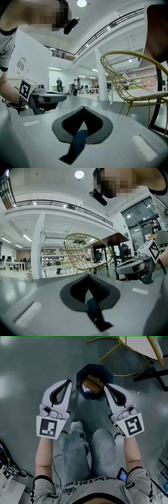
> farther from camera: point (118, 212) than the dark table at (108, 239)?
Yes.
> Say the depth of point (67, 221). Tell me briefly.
Around 7.6 ft.
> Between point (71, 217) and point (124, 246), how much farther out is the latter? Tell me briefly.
3.5 ft, approximately.
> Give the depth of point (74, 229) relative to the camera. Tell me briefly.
The camera is 10.2 ft from point (74, 229).
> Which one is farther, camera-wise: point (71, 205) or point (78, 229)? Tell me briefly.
Point (78, 229) lies farther out.
